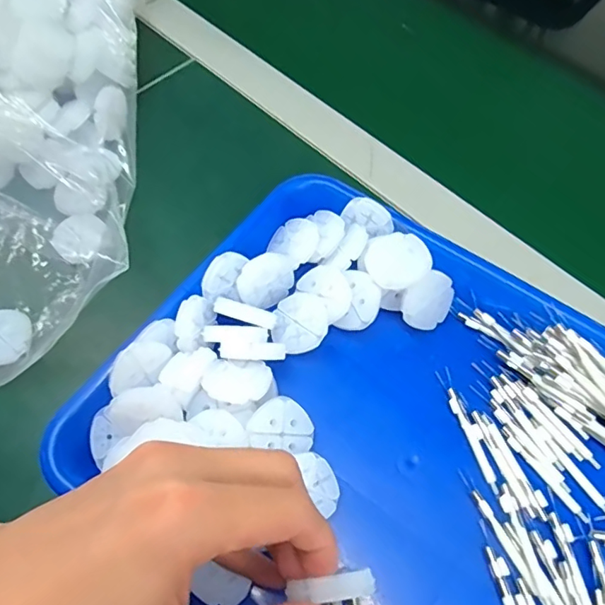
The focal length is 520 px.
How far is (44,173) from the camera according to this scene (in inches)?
14.77

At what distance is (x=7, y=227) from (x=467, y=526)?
35.1 cm

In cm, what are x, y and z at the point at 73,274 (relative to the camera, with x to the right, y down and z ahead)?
(-15.1, -1.8, 34.1)

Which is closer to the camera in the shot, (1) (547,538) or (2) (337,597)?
(2) (337,597)

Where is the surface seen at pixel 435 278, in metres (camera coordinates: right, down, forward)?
(0.077, -0.014, 0.306)

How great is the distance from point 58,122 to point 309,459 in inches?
11.96

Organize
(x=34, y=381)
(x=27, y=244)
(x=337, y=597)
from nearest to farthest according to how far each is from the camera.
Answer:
(x=337, y=597), (x=34, y=381), (x=27, y=244)

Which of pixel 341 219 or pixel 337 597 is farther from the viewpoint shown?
pixel 341 219

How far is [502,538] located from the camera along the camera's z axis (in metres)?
0.259

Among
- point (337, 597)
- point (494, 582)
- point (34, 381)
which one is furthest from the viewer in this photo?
point (34, 381)

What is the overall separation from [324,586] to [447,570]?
9.0 cm

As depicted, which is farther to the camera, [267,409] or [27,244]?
[27,244]

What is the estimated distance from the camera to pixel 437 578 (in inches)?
10.01

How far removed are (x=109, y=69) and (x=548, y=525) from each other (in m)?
0.417

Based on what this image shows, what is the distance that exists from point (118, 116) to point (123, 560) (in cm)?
33.2

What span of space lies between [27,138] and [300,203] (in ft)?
0.663

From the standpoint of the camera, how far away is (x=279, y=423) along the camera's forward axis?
27.2 centimetres

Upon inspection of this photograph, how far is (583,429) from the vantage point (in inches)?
11.13

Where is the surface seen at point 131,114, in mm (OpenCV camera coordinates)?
(-131, -144, 406)

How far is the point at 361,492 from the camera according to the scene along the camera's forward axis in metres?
0.274

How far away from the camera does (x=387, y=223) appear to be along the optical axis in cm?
32.5

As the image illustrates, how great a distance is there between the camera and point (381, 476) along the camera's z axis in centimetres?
27.7

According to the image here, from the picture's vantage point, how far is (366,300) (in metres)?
0.304
